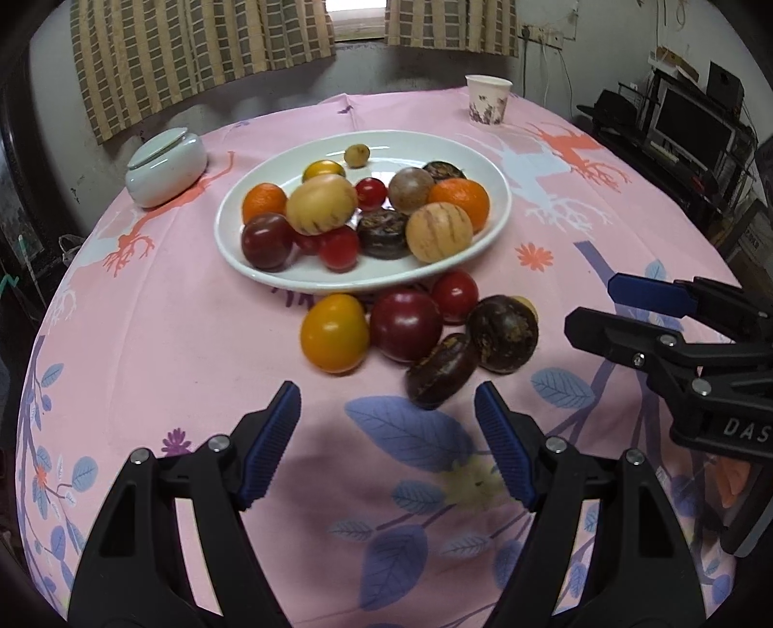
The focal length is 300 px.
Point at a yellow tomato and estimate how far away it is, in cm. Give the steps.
Pixel: (334, 330)
Endpoints: (334, 294), (334, 373)
Span in the image = 373 − 294 = 79 px
Actual span ≈ 4.2 cm
Depth = focal length × actual span ÷ span in the image = 300 × 4.2 ÷ 79 = 15.9 cm
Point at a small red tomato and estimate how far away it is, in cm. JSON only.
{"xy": [454, 293], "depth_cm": 16.9}
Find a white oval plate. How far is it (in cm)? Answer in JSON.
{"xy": [393, 149], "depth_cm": 30.7}
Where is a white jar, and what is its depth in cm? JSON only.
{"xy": [167, 164], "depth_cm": 28.5}
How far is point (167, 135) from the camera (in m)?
0.29
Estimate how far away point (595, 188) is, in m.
0.27
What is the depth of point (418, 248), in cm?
17.6
